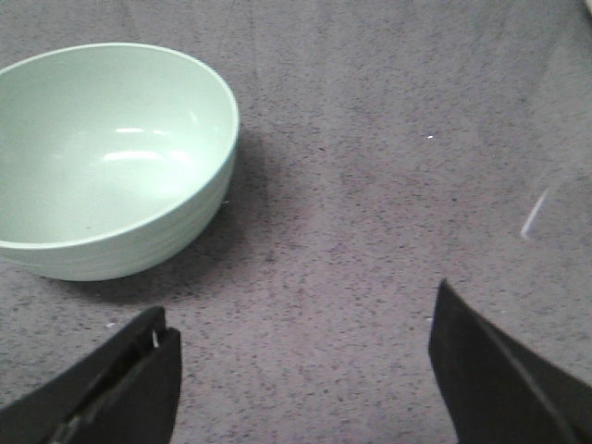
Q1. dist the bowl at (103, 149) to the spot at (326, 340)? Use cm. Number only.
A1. 23.9

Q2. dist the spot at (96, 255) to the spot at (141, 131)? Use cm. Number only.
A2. 16.7

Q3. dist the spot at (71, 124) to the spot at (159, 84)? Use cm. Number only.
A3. 7.8

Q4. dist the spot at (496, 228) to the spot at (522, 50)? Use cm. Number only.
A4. 27.6

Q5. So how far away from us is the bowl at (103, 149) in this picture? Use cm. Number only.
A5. 38.0

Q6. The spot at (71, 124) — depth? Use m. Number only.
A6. 0.369

